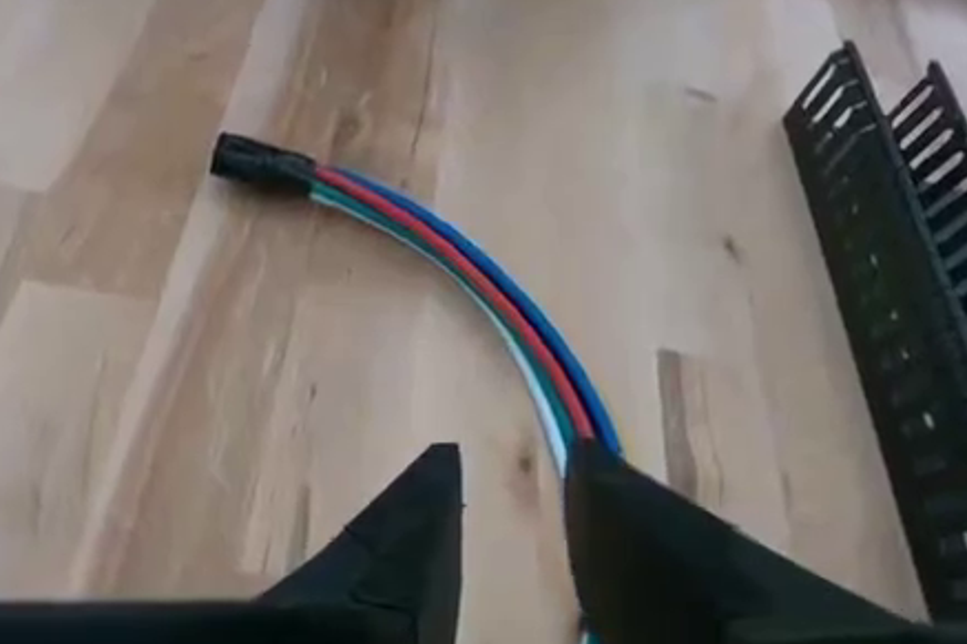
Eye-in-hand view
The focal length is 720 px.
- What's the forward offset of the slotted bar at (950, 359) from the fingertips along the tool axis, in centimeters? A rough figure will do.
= 14
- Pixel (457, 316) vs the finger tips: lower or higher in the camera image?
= higher
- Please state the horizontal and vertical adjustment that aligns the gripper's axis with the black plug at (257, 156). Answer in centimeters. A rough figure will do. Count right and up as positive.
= (-8, 3)
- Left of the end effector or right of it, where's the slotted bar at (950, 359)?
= right
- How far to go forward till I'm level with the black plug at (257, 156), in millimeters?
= 179
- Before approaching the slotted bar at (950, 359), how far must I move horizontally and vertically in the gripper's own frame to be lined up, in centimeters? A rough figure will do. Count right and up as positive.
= (17, -4)
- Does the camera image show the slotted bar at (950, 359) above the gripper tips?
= yes
